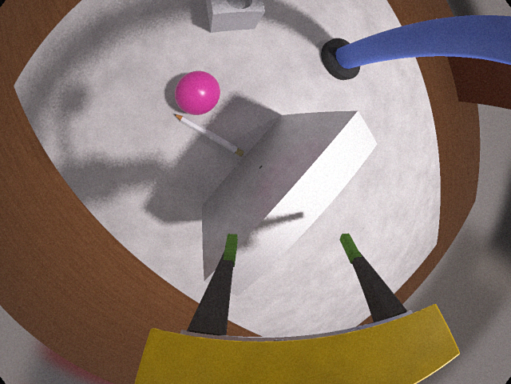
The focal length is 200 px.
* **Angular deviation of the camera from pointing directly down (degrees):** 24 degrees
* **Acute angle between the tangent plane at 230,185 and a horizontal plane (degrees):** 90 degrees
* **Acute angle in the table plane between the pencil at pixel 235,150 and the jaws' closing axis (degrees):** 32 degrees
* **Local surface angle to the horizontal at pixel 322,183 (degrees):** 0 degrees
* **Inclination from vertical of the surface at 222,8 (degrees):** 89 degrees
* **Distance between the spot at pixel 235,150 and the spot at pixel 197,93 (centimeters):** 11.8 centimeters
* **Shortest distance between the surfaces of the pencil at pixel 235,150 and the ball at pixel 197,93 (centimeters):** 1.4 centimeters
